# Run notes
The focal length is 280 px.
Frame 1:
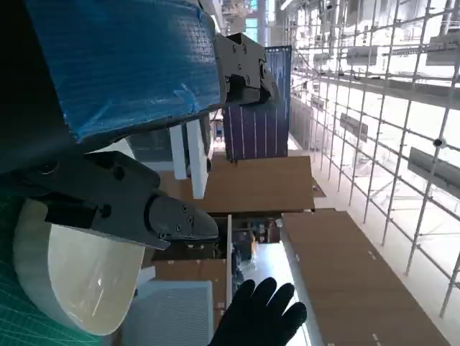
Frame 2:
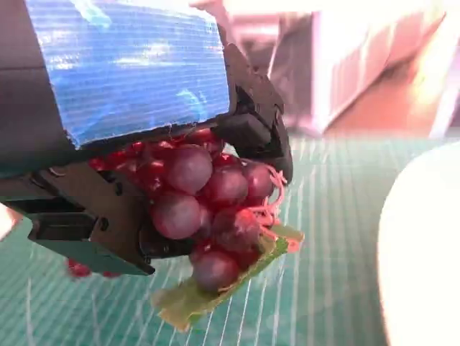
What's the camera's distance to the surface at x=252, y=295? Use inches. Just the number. 6.8
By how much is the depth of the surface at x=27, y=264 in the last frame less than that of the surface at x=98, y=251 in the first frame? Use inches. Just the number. 7.0
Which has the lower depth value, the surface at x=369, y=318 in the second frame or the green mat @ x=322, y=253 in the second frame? surface at x=369, y=318 in the second frame
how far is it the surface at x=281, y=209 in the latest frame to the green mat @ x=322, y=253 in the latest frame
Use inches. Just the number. 2.1
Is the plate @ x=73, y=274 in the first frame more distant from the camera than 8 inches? Yes
